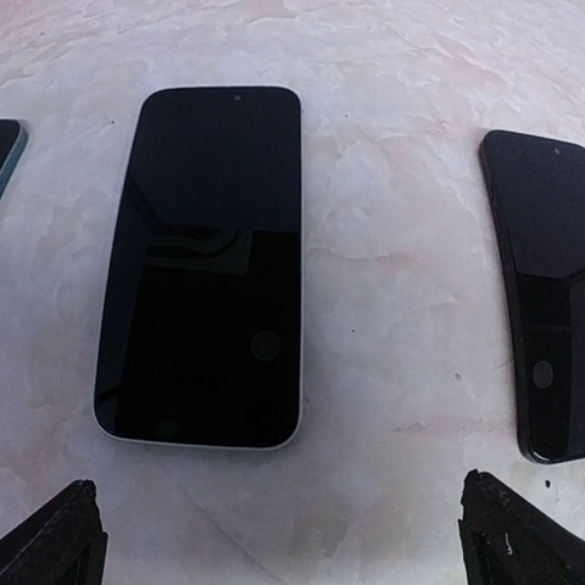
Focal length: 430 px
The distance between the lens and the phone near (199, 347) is 14.0 cm.
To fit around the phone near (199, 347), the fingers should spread 6.9 cm.
